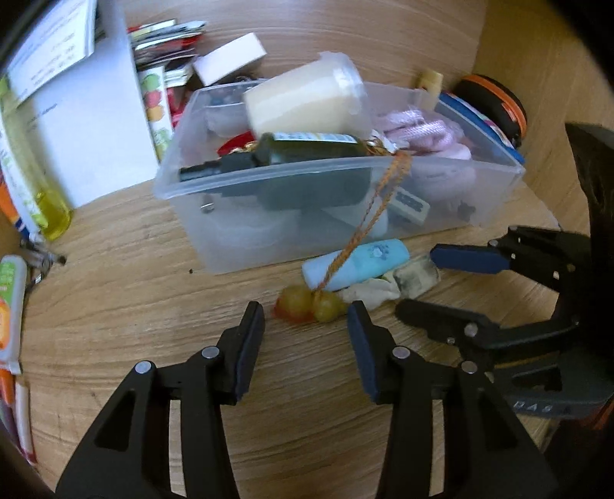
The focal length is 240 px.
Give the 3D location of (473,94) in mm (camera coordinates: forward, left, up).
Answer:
(269, -293, 270)

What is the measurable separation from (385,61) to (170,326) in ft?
1.420

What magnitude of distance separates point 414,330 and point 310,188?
10.2cm

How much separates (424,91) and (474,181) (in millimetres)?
168

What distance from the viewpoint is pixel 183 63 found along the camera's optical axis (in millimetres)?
148

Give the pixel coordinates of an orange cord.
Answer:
(368, 218)

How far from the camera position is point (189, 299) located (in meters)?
0.128

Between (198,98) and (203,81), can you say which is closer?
(198,98)

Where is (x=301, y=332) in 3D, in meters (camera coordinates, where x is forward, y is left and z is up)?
(0.123, 0.003, -0.046)

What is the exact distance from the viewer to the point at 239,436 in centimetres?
8.6

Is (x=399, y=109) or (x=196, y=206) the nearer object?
(x=196, y=206)

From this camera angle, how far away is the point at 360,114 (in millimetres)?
114

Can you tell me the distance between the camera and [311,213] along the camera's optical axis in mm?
117

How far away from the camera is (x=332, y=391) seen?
10.5 cm

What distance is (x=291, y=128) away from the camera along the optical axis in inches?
4.68

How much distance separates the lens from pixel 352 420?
9.5 centimetres

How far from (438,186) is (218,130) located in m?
0.208

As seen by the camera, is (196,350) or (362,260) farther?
(362,260)
